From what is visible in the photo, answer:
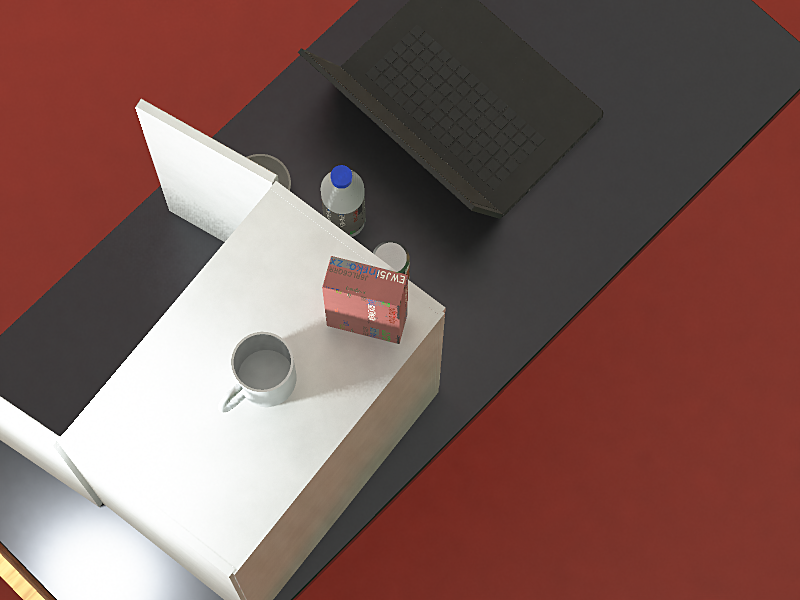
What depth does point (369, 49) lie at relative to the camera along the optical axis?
316.9 cm

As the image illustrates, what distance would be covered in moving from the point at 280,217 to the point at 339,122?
51.6 centimetres

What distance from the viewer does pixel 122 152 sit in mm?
4125

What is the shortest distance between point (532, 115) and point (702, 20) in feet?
0.998

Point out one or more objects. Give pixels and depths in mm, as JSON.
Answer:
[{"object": "bottle", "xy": [344, 200], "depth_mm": 2958}, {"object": "mug", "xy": [260, 372], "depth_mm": 2604}]

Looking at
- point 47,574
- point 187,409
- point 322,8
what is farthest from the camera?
point 322,8

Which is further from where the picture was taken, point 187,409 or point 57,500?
point 57,500

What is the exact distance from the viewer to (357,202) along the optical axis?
9.752 feet

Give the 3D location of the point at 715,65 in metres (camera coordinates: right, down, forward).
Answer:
(0.473, -0.352, 3.175)

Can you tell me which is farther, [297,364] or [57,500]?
[57,500]

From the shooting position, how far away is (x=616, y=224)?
10.193 feet

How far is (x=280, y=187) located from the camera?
2.673 m

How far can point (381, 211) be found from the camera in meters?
3.112

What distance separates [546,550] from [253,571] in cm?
135.0

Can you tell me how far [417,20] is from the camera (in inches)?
125.27

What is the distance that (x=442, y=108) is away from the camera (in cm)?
314.2

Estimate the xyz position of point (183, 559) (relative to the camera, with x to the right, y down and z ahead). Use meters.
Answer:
(-0.289, 0.347, 2.829)

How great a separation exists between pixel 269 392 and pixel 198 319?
0.163 meters
